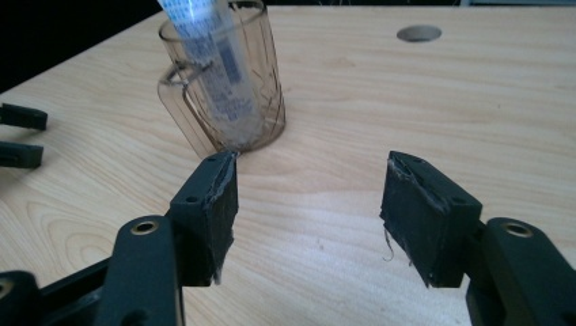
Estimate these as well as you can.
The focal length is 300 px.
Estimate depth: the spot at (x=362, y=298). Roughly is fine. Say it as you would aloud.

one hundred fifty-three millimetres

Estimate depth: the spot at (x=295, y=14). Roughly is fine. Say it as you would aloud.

four hundred seventy-five millimetres

Estimate depth: the spot at (x=91, y=59). Roughly is fine. Say it as you would aloud.

four hundred ninety-nine millimetres

Estimate depth: the spot at (x=465, y=211). Roughly is fine. Say it as you would aloud.

sixty-nine millimetres

Estimate depth: the spot at (x=220, y=27). Roughly is fine. Say it as you would aloud.

one hundred eighty-five millimetres

